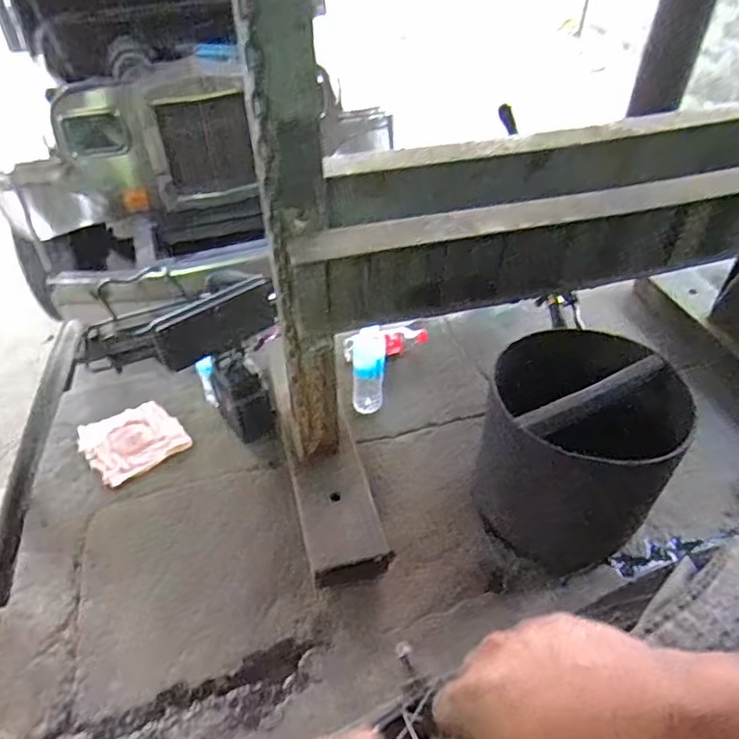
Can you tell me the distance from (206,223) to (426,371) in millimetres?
1517

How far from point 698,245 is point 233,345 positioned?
0.80 m

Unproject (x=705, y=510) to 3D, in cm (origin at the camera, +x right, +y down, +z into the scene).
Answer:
(61.4, 25.9, 110.8)

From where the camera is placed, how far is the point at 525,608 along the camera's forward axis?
39.21 inches

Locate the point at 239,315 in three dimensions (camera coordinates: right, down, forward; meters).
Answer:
(-0.237, -0.099, 1.104)

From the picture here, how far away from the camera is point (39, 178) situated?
2.23 m

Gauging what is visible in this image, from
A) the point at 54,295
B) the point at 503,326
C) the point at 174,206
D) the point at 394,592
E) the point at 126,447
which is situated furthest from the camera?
the point at 174,206

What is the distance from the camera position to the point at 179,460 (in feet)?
3.91

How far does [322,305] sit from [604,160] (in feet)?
1.95

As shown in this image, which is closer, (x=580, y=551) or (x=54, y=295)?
(x=580, y=551)

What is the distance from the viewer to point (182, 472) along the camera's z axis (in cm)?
117.2

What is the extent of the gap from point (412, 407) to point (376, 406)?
78mm

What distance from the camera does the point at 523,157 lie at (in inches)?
39.87

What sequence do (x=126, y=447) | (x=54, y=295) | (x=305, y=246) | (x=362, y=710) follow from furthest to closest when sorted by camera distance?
(x=54, y=295)
(x=126, y=447)
(x=362, y=710)
(x=305, y=246)

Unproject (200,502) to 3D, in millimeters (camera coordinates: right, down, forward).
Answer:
(-313, 246, 1123)

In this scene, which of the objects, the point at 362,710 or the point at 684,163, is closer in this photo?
the point at 362,710

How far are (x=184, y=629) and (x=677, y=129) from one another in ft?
3.78

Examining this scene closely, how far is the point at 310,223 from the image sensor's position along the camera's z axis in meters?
0.77

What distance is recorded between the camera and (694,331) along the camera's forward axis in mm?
1398

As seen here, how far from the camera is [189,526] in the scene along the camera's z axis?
1.09m

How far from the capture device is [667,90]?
1566mm

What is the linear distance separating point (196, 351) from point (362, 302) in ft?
1.30

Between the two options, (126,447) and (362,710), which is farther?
(126,447)
